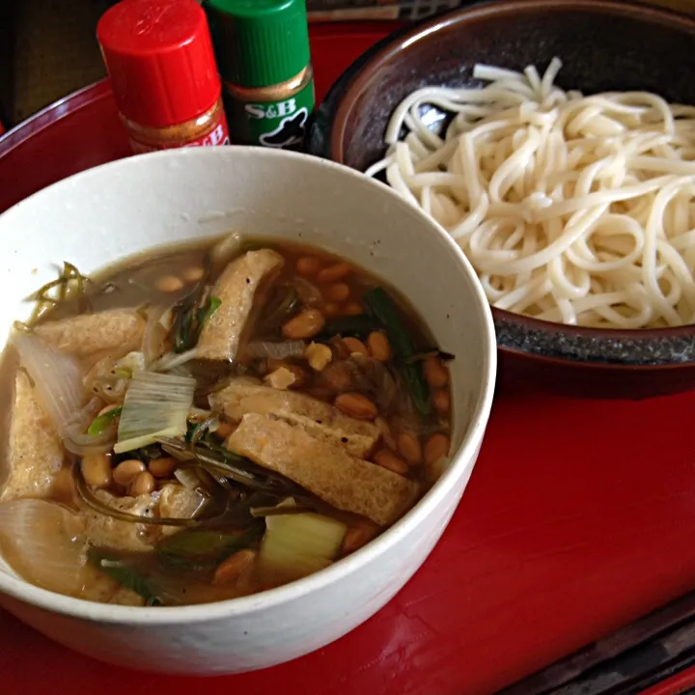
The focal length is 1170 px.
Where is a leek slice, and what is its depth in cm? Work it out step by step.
Pixel: (298, 544)
Endpoints: (258, 563), (345, 524)
Span in the image = √((345 − 258)² + (563 − 524)²) = 95 px
True span ≈ 2.3 cm
Distance from the camera = focal length × true span ÷ span in the image = 1170 × 2.3 ÷ 95 = 28.3 cm
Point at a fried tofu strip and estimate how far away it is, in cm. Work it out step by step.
Pixel: (324, 469)
Endpoints: (237, 429), (407, 508)
Span in the image = √((407 − 237)² + (508 − 429)²) = 187 px
True span ≈ 4.7 cm
Distance from the camera = focal length × true span ÷ span in the image = 1170 × 4.7 ÷ 187 = 29.4 cm
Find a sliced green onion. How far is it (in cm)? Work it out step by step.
Pixel: (401, 347)
Endpoints: (375, 288), (429, 414)
Span in the image = √((429 − 375)² + (414 − 288)²) = 137 px
True span ≈ 3.8 cm
Distance from the camera = focal length × true span ÷ span in the image = 1170 × 3.8 ÷ 137 = 32.5 cm
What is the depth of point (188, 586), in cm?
28.1
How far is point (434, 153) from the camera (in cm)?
41.6
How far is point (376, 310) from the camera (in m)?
0.331
